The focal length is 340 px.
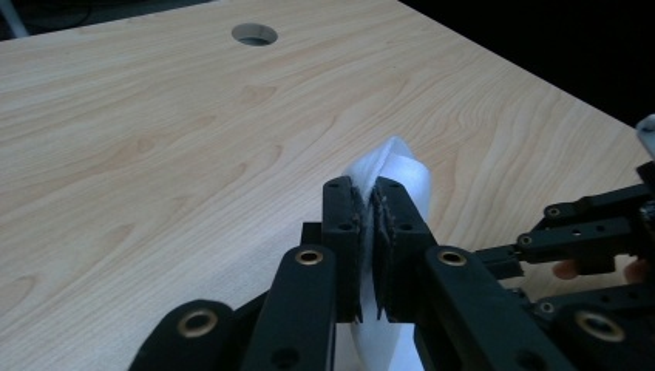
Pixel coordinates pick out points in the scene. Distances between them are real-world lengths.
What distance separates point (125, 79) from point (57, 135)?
76 mm

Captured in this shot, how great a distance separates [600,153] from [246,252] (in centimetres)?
35.2

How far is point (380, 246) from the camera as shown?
8.9 cm

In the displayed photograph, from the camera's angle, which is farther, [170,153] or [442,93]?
[442,93]

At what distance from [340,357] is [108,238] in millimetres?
148

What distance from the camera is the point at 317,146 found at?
27.2cm

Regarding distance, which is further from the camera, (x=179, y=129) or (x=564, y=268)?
(x=179, y=129)

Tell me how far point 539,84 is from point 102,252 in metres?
0.469

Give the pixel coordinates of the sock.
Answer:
(399, 159)

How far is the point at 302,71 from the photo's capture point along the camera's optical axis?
1.104 ft

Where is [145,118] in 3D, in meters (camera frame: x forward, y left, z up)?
(0.260, 0.142, 0.053)

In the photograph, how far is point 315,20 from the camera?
1.346ft

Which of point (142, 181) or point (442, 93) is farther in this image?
point (442, 93)

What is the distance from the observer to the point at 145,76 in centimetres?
29.2

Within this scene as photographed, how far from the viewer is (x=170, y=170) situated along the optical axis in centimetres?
23.3

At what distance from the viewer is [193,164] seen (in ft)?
0.787

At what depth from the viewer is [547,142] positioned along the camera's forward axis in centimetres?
32.8

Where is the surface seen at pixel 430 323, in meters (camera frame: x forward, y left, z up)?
(0.072, -0.022, -0.030)
